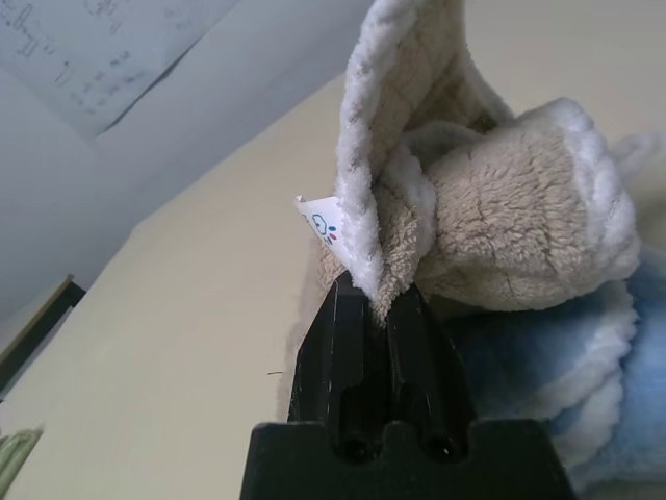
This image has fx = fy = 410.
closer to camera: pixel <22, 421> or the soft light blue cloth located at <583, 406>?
The closer one is the soft light blue cloth located at <583, 406>.
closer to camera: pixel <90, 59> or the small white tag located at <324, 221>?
The closer one is the small white tag located at <324, 221>.
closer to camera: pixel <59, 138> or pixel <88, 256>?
The closer one is pixel <59, 138>.
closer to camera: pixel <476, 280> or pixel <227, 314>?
The closer one is pixel <476, 280>.
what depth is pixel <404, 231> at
Roughly 10.7 cm.
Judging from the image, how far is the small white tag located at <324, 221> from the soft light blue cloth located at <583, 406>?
They're about 9.9 cm apart.
